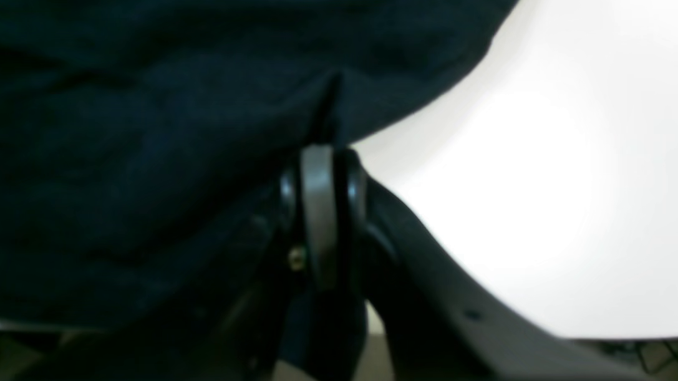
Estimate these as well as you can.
Of the spot at column 451, row 275 and the spot at column 467, row 138, the one sitting further away is the spot at column 467, row 138.
Of the spot at column 634, row 249 and the spot at column 408, row 247, the one sitting further away is the spot at column 634, row 249.
Going straight from the spot at column 634, row 249 to the spot at column 408, row 247 covers 0.114 meters.
Looking through the camera, the spot at column 565, row 48 is about 0.123 meters away.
